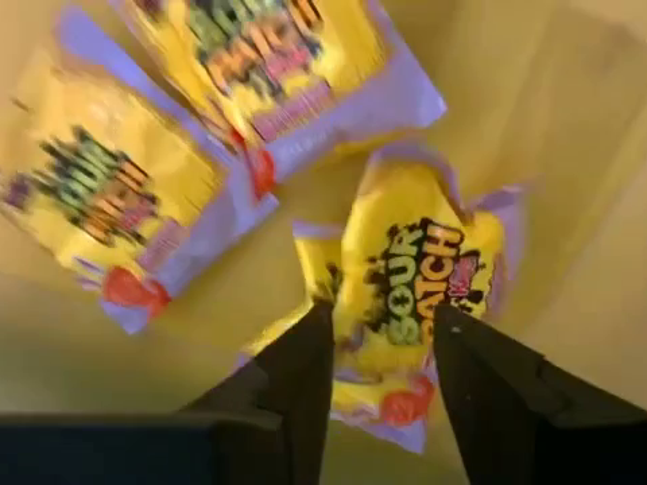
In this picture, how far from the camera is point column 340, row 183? It's roughly 6.0 inches from the lens.
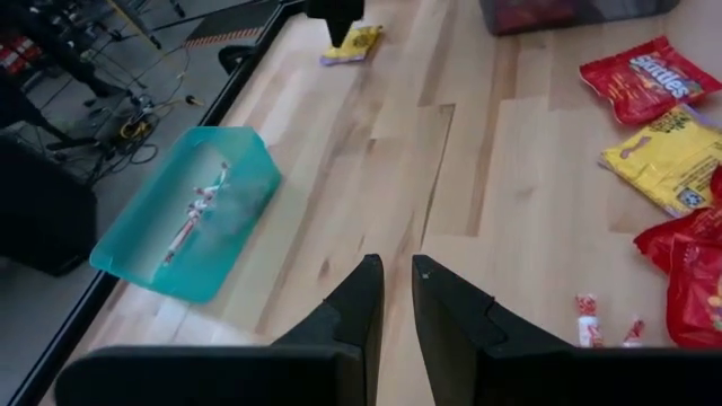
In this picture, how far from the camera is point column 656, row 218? It's roughly 9.6 inches from the lens.
